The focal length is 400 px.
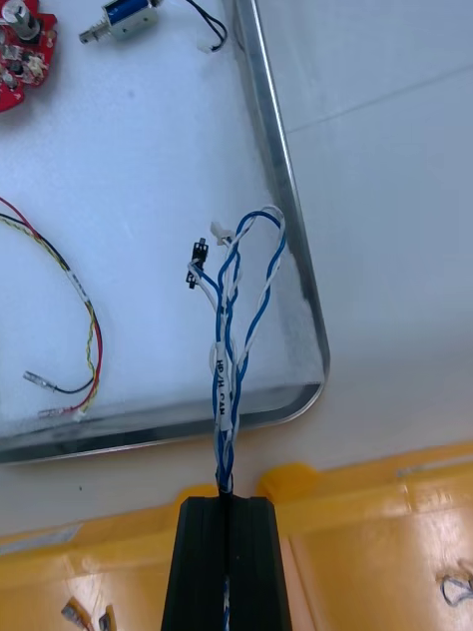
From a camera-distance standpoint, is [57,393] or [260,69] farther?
[57,393]

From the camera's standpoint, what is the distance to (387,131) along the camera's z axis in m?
0.242

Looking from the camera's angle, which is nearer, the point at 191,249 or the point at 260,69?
the point at 260,69

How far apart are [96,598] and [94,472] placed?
0.312ft

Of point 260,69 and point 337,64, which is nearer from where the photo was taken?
point 260,69

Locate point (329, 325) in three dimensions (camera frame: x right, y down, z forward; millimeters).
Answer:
(60, 7, 255)

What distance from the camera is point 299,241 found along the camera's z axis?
232 millimetres

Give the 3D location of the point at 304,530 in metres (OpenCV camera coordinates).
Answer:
(0.034, 0.108, 0.197)

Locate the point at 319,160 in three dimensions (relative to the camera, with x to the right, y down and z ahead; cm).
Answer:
(5.2, -9.8, 24.8)

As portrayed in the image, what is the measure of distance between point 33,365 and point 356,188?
24.9 cm

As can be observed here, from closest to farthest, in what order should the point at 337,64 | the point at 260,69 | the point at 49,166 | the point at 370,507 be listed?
the point at 370,507 → the point at 260,69 → the point at 337,64 → the point at 49,166

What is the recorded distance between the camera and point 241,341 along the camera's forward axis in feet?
0.844

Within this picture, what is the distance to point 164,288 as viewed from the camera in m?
0.260

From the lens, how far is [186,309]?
0.850 ft

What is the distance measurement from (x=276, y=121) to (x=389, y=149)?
0.076 m

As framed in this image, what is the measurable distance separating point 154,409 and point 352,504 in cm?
13.6

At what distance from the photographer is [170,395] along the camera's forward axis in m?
0.264

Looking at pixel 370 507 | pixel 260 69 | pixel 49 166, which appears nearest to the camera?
pixel 370 507

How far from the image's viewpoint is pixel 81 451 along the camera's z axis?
0.808 ft

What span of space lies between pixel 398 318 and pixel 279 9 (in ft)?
0.681

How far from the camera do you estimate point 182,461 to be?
274 mm

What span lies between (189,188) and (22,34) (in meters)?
0.147

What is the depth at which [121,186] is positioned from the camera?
0.260m
